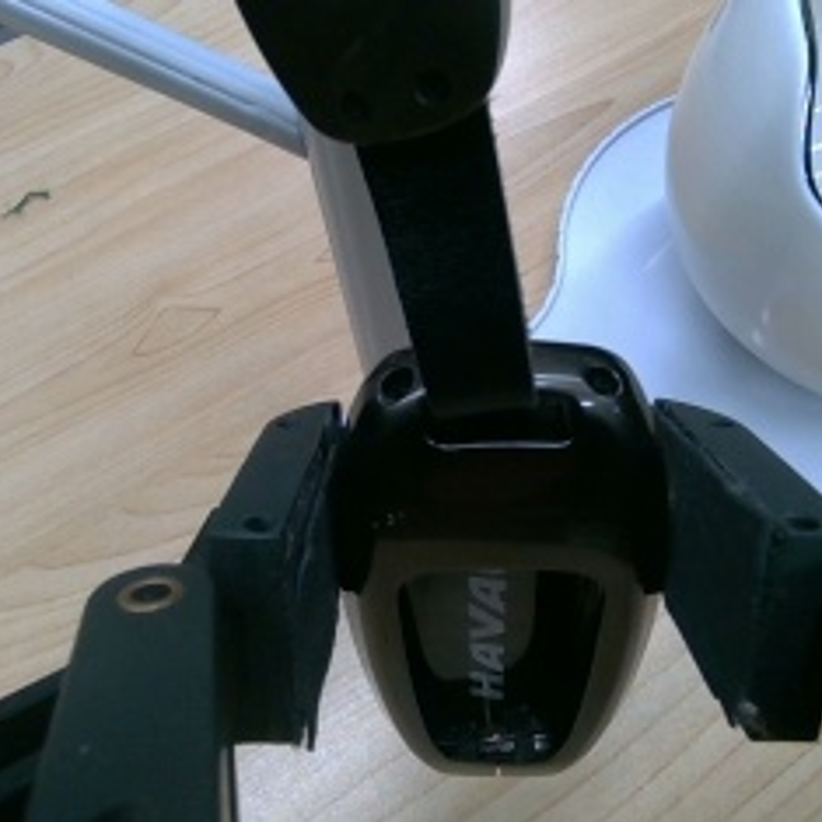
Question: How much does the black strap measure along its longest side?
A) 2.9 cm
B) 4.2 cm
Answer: A

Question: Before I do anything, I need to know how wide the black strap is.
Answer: 1.2 cm

